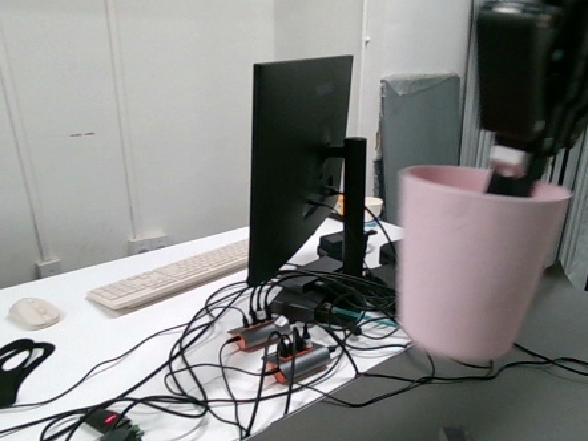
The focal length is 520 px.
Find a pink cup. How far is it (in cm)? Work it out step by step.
Position in the image: (476, 247)
Opposite edges: (400, 248), (539, 280)
Span in the image = √((539 - 400)² + (280 - 248)²) = 143 px
Real span ≈ 9.4 cm
Depth = focal length × real span / span in the image = 520 × 9.4 / 143 = 34.2 cm
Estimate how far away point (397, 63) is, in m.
2.190
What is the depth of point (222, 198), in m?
2.622
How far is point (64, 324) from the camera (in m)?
0.951
